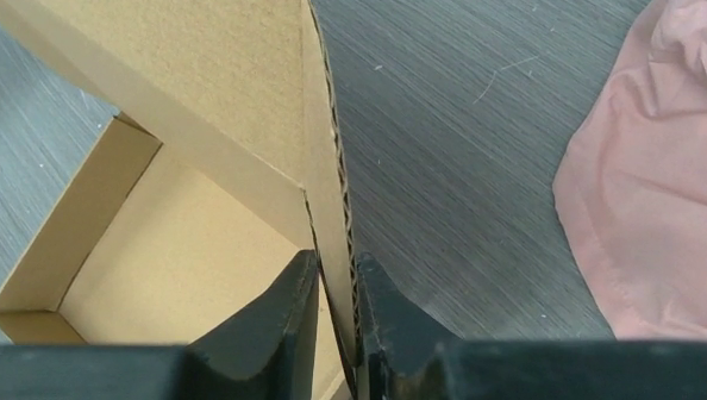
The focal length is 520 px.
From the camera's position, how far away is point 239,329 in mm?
88

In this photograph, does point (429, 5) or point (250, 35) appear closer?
point (250, 35)

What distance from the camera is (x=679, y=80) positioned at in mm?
287

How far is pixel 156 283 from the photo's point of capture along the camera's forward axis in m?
0.418

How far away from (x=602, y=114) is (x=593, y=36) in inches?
2.58

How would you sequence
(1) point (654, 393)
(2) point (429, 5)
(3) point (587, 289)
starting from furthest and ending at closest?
(2) point (429, 5) > (3) point (587, 289) > (1) point (654, 393)

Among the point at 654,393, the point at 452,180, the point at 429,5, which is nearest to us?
the point at 654,393

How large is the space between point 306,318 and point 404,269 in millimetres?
259

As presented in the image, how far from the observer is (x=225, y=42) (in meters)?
0.111

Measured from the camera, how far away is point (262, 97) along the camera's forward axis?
112mm

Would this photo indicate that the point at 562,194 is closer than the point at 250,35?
No

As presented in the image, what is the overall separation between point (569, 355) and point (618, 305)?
32.0 centimetres

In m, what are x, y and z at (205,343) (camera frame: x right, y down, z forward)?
(-0.024, 0.023, 0.082)

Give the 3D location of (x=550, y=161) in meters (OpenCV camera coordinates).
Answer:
(0.133, -0.026, 0.349)

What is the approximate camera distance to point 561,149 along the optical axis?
1.145 ft

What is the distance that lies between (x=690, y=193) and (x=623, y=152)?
4.5 centimetres

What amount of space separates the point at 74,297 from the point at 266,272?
18.5cm

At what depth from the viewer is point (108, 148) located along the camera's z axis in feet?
1.313

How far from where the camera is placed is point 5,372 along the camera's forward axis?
32 mm

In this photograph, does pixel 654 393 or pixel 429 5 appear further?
pixel 429 5

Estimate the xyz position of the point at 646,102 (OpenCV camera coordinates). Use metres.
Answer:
(0.179, -0.059, 0.316)

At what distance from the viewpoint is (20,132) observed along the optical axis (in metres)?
0.501

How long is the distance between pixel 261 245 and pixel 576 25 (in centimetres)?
27.9
